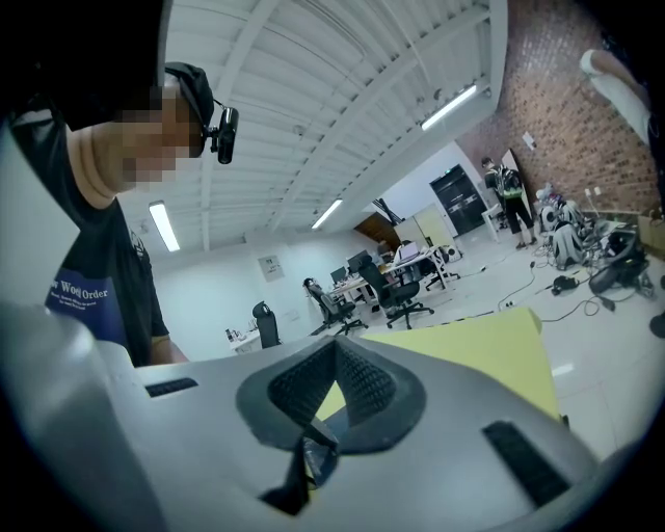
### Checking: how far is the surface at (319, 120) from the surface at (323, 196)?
~6.7 feet

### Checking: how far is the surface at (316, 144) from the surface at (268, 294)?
~9.6 feet

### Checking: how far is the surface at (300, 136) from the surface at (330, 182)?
~4.7 feet

